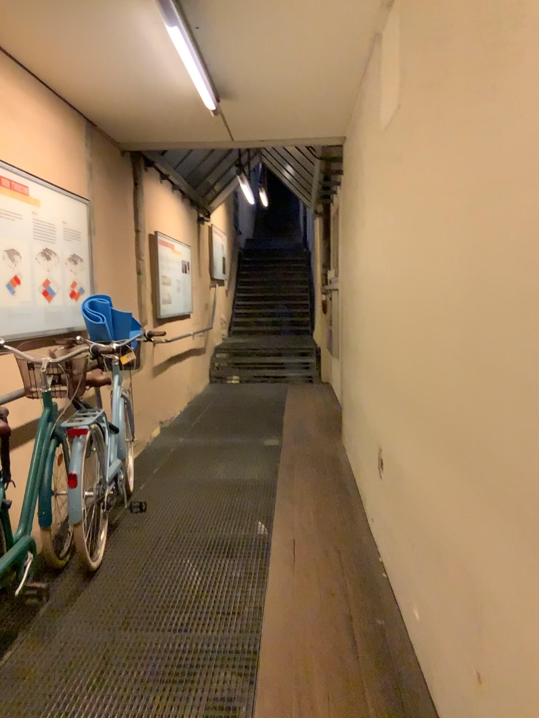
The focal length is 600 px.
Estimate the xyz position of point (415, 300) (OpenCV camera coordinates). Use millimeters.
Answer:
(540, -187, 2188)

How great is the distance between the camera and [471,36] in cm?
148

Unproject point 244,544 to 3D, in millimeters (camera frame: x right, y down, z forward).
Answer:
(-129, 1034, 3189)

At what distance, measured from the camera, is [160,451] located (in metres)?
4.83

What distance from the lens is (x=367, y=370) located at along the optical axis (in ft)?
11.3

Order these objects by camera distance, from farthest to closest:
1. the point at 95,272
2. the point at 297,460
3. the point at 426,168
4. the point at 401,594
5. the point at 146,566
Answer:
the point at 297,460, the point at 95,272, the point at 146,566, the point at 401,594, the point at 426,168

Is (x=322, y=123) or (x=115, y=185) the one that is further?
(x=115, y=185)

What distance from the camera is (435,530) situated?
6.13 ft

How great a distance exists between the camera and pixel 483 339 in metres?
1.42

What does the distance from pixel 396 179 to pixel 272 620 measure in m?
1.92

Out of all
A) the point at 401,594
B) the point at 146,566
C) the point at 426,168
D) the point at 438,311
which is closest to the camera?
the point at 438,311

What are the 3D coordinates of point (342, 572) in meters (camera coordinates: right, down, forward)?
(0.36, 1.07, 2.88)

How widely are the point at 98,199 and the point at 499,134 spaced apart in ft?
11.9

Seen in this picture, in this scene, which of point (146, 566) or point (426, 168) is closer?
point (426, 168)

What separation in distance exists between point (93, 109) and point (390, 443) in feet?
9.58

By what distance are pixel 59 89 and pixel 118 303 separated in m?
1.64

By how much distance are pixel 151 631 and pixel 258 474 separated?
77.5 inches

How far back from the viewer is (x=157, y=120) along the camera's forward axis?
4.17 metres

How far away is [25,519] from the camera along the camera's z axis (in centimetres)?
286

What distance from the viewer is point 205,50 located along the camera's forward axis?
3.08m

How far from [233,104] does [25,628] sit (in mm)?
3149

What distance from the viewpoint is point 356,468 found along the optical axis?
152 inches

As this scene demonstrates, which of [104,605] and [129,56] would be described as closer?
[104,605]
